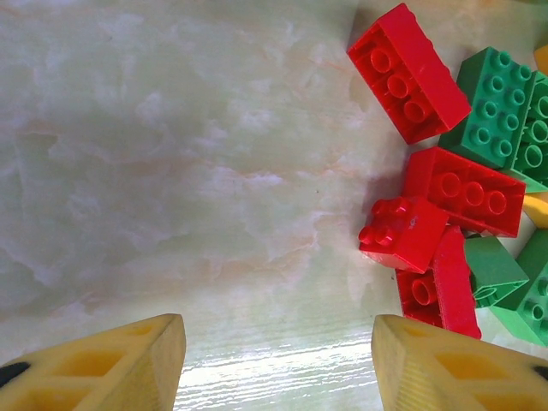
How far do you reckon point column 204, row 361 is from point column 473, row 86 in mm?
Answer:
206mm.
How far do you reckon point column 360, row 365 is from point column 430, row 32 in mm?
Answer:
198mm.
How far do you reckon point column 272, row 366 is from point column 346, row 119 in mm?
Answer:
134mm.
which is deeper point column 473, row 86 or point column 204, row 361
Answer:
Point column 473, row 86.
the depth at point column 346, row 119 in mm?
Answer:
184mm.
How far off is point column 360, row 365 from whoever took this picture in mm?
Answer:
178mm.
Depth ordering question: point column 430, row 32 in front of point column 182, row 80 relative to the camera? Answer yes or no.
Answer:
No.
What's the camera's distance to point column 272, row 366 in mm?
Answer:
165mm.
